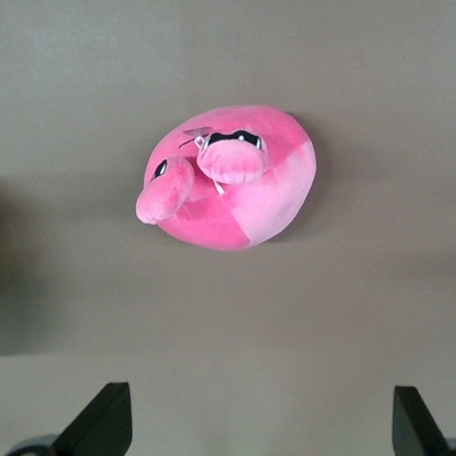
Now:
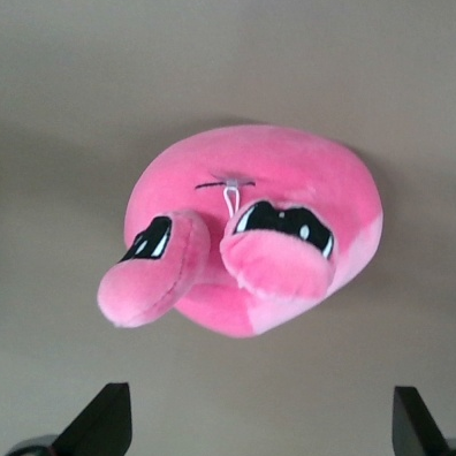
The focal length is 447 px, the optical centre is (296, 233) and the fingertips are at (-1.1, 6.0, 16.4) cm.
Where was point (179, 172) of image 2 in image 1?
[166, 143]
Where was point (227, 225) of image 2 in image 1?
[198, 151]
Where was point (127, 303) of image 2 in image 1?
[152, 201]
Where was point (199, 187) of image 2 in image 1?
[180, 146]
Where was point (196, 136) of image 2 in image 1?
[174, 129]
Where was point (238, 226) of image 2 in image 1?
[203, 146]
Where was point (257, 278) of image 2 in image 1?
[219, 167]
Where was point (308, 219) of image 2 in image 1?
[243, 133]
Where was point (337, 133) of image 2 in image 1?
[270, 105]
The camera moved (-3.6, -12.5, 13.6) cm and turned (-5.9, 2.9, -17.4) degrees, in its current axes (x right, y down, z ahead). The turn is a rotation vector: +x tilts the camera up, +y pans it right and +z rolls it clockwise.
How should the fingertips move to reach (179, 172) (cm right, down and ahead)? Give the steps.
In image 1: (166, 143)
Lens distortion: small
Without the rotation = (166, 143) rotated by (5.9, -2.9, 17.4) degrees = (179, 53)
Parallax in y = 53 - 172 = -119 px
Pixels from centre = 53 - 233 = -180 px
Depth = (focal length * move down - pixels from centre * move ahead) / parallax = (447 * (-12.5) - (-180) * 13.6) / (-119) = (-5587.5 - (-2448)) / (-119) = -3139.5 / (-119) = 26.4 cm
Right of the camera = (x - centre x) * depth / focal length = (179 - 296) * 26.4 / 447 = -6.9 cm
Down from the camera = (y - centre y) * depth / focal length = (172 - 233) * 26.4 / 447 = -3.6 cm
Offset = (right, down, depth) - fingertips = (-6.9, -3.6, 26.4) - (-1.1, 6.0, 16.4) = (-5.8, -9.6, 10.0) cm
Between the fingers? no
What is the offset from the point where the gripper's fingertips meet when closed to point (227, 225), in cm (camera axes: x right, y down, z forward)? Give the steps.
In image 1: (198, 151)
Lens distortion: small
Without the rotation = (198, 151) rotated by (5.9, -2.9, 17.4) degrees = (209, 71)
Parallax in y = 71 - 225 = -154 px
Pixels from centre = 71 - 233 = -162 px
Depth = (focal length * move down - pixels from centre * move ahead) / parallax = (447 * (-12.5) - (-162) * 13.6) / (-154) = (-5587.5 - (-2203.2)) / (-154) = -3384.3 / (-154) = 22.0 cm
Right of the camera = (x - centre x) * depth / focal length = (227 - 296) * 22.0 / 447 = -3.4 cm
Down from the camera = (y - centre y) * depth / focal length = (225 - 233) * 22.0 / 447 = -0.4 cm
Offset = (right, down, depth) - fingertips = (-3.4, -0.4, 22.0) - (-1.1, 6.0, 16.4) = (-2.3, -6.4, 5.6) cm
Between the fingers? no
